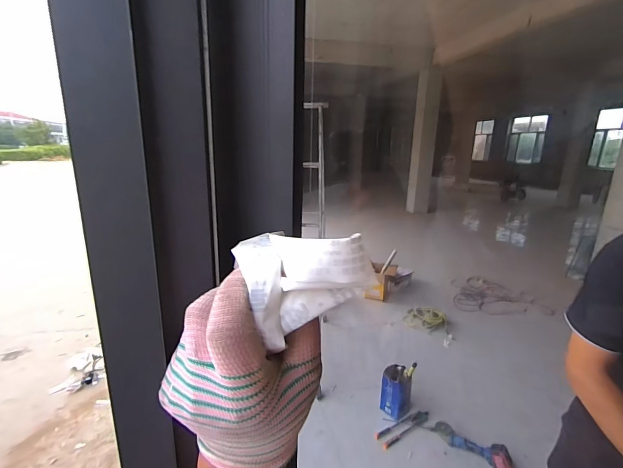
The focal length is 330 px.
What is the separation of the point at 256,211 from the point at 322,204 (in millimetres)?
2163

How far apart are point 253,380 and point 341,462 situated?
2.03 m

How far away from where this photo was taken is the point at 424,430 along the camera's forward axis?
6.466ft

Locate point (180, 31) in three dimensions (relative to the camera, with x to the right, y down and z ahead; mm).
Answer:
(-86, -132, 215)

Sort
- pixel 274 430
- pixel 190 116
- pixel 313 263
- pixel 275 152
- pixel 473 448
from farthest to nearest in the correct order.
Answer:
pixel 473 448 > pixel 275 152 > pixel 190 116 > pixel 274 430 > pixel 313 263

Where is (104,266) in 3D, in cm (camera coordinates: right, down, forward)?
(-14.3, 2.2, 22.6)

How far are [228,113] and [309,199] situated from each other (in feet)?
6.53

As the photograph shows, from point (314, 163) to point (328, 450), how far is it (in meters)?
1.76

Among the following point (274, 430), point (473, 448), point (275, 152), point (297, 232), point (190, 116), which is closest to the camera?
point (274, 430)

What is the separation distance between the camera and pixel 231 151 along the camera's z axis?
0.872ft

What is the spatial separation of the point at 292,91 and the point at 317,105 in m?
2.18

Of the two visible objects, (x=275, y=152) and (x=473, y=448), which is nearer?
(x=275, y=152)

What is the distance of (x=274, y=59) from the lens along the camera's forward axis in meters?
0.24

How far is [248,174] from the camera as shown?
0.882 ft

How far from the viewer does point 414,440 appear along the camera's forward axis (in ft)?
6.33

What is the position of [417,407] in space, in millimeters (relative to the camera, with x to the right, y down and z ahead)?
(716, 1172, 2219)

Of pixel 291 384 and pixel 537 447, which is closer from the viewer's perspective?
pixel 291 384

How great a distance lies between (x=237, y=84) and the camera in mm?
255

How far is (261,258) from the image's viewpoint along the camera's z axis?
193 mm

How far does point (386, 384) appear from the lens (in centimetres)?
212.3

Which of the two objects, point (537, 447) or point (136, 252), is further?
point (537, 447)

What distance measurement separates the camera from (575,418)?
103.9 cm
